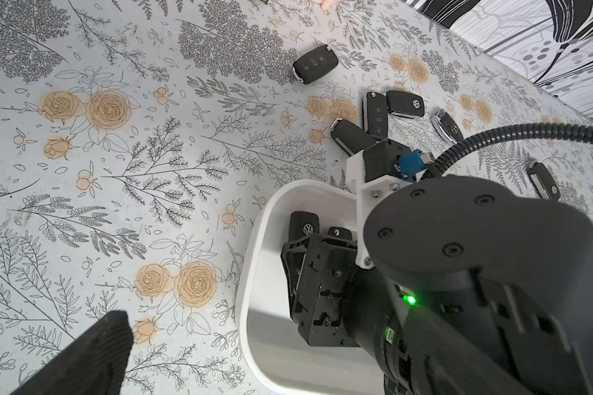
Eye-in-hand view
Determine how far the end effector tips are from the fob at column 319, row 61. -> Around 33.3 centimeters
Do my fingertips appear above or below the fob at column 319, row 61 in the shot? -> Below
